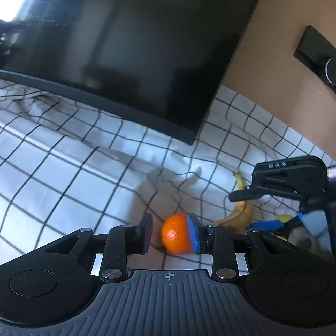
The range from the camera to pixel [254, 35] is 275 mm.
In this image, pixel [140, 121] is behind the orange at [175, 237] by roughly 51 mm.
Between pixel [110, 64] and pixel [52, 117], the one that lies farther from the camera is pixel [52, 117].
